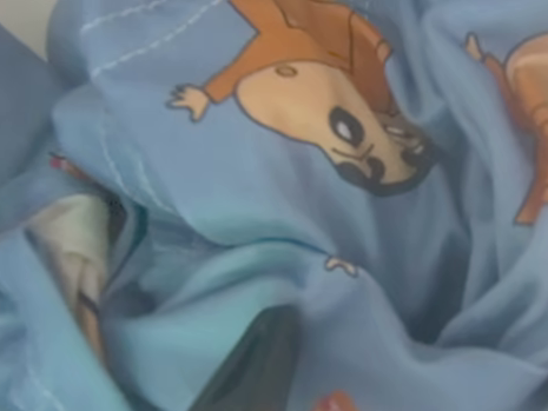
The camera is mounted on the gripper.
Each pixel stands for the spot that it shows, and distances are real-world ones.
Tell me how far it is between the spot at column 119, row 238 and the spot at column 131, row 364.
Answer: 1.0 in
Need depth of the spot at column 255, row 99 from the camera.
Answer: 3.8 in
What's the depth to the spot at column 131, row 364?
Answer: 4.2 in
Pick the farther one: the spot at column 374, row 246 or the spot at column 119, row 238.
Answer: the spot at column 119, row 238
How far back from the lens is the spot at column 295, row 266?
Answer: 3.5 in
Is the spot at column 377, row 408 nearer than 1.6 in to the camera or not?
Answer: no
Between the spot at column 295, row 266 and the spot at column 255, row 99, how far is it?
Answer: 1.1 in
